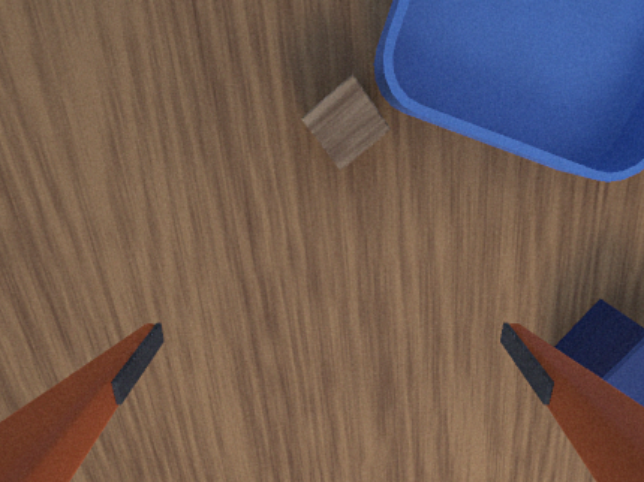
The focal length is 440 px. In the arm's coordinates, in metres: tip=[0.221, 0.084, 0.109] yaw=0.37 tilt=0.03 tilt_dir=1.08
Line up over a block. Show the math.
Block: at (346, 123)
Where the gripper would land: (326, 244)
Gap right in the picture ≈ 0.006 m
Gap up in the picture ≈ 0.048 m
Picture right, in the arm's axes = (cos(yaw), sin(yaw)) = (cos(0.37), sin(0.37)) = (0.932, 0.362)
Picture up, in the arm's axes = (-sin(yaw), cos(yaw)) = (-0.362, 0.932)
Move = gap right · picture right + gap up · picture up = 0.006 · (0.932, 0.362) + 0.048 · (-0.362, 0.932) = (-0.012, 0.047) m
Target = tip + move = (0.221, 0.084) + (-0.012, 0.047) = (0.209, 0.131) m
Length of the move = √((-0.012)² + 0.047²) = 0.049 m
Lined up before the move (within 0.02 m)? 0.049 ≥ 0.02, so no
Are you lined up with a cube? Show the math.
Cube: at (631, 358)
Where the gripper would land: (326, 244)
Gap right in the picture ≈ 0.115 m
Gap up in the picture ≈ -0.036 m
Picture right, in the arm's axes = (cos(yaw), sin(yaw)) = (cos(0.37), sin(0.37)) = (0.932, 0.362)
Picture up, in the arm's axes = (-sin(yaw), cos(yaw)) = (-0.362, 0.932)
Move = gap right · picture right + gap up · picture up = 0.115 · (0.932, 0.362) + (-0.036) · (-0.362, 0.932) = (0.120, 0.008) m
Target = tip + move = (0.221, 0.084) + (0.120, 0.008) = (0.341, 0.092) m
Length of the move = √(0.120² + 0.008²) = 0.120 m
Lined up (within 0.02 m)? 0.120 ≥ 0.02, so no
